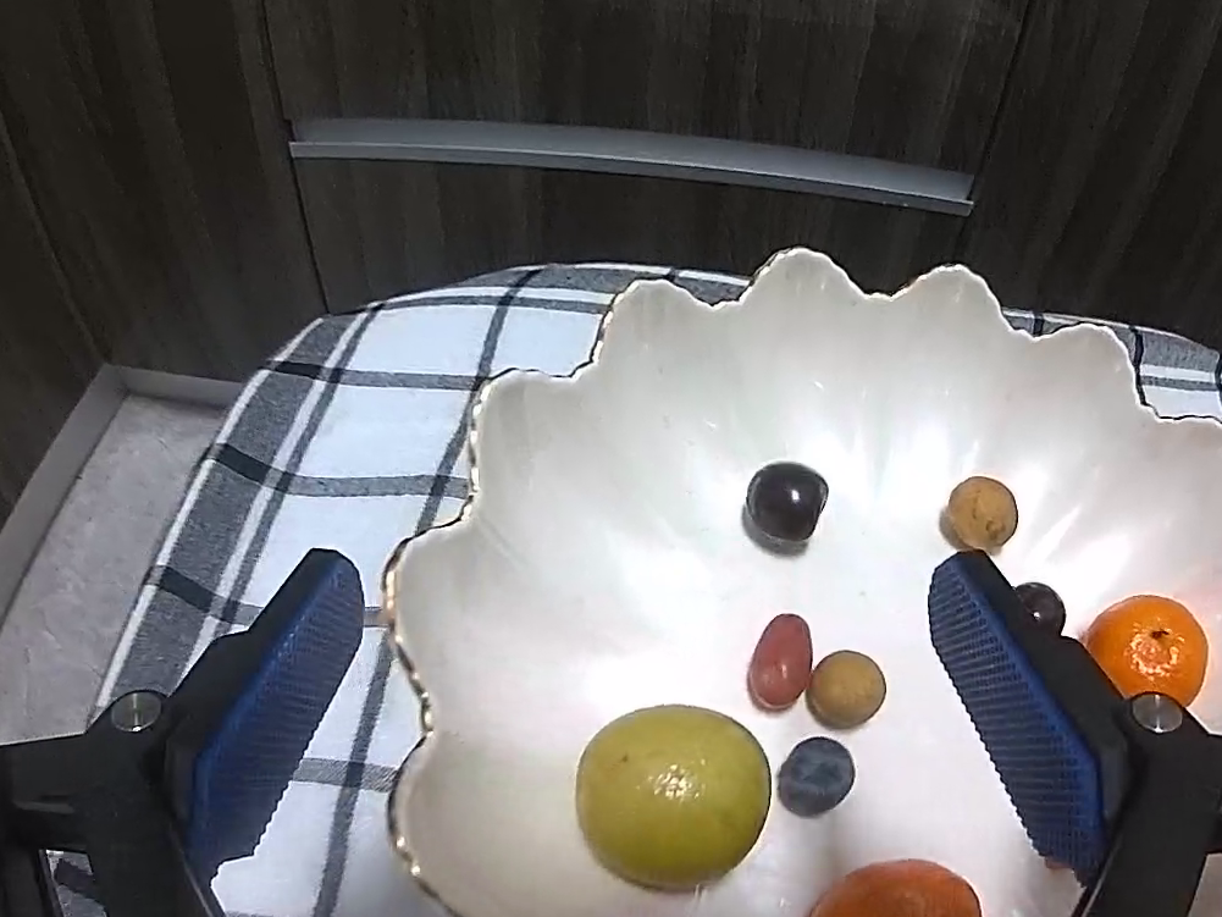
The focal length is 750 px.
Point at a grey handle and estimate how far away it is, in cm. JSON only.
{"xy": [631, 163], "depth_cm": 57.9}
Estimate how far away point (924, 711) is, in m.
0.206
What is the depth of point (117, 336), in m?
0.772
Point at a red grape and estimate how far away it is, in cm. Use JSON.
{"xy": [779, 659], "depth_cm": 20.3}
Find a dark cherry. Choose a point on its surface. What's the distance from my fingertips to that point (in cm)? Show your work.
Where the fingertips would meet: at (645, 549), depth ≈ 13.1 cm
Dark cherry: at (786, 507), depth ≈ 23.8 cm
Forward = object depth - fingertip depth = 23.8 - 13.1 = 10.7 cm
Right of the fingertips ≈ 4.6 cm
Down from the fingertips ≈ 1.5 cm
Total distance = √(forward² + right² + down²) = √(10.7² + 4.6² + 1.5²) = 11.7 cm
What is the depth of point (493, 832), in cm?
14.3
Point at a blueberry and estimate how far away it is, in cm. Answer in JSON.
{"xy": [816, 774], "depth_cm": 17.8}
